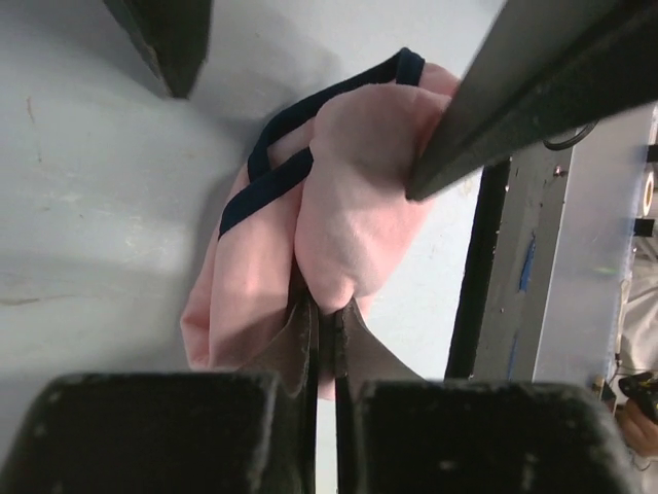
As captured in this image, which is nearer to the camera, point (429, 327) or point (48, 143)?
point (48, 143)

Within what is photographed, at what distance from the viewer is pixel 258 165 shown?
0.13 meters

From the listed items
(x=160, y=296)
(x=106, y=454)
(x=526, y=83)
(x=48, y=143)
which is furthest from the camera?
(x=160, y=296)

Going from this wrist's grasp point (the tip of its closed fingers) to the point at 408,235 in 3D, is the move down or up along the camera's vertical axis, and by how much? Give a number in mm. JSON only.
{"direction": "up", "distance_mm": 22}

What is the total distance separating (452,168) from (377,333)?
0.12 m

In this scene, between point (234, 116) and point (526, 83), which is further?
point (234, 116)

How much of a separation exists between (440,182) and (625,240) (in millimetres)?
657

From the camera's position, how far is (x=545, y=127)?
67mm

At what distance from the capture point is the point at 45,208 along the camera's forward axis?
0.10m

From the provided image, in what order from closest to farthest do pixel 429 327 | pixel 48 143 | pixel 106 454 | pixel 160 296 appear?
pixel 106 454, pixel 48 143, pixel 160 296, pixel 429 327

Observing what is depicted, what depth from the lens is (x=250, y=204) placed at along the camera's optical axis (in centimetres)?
12.0

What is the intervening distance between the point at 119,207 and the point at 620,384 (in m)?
0.84

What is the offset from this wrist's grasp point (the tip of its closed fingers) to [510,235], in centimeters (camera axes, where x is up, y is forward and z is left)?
(2.9, 14.3, -13.2)

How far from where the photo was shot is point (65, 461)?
3.0cm

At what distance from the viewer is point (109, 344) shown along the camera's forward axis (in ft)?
0.37

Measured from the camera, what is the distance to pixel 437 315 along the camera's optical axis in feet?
0.78

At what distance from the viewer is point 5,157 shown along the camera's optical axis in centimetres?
9.1

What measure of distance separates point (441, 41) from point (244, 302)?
0.562ft

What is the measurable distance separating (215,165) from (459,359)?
22.3cm

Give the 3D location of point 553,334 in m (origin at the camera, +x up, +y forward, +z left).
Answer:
(-0.083, 0.393, -0.218)

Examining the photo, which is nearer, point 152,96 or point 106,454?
point 106,454

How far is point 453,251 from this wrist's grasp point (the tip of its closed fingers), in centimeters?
12.0

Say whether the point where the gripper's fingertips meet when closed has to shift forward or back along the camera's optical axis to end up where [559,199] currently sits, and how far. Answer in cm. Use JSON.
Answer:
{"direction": "forward", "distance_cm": 19.8}

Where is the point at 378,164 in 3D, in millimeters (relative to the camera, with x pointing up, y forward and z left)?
(24, 112, -13)

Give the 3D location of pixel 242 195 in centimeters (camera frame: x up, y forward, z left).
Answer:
(1.7, 12.1, 2.7)

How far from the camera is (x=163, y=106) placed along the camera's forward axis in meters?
0.12
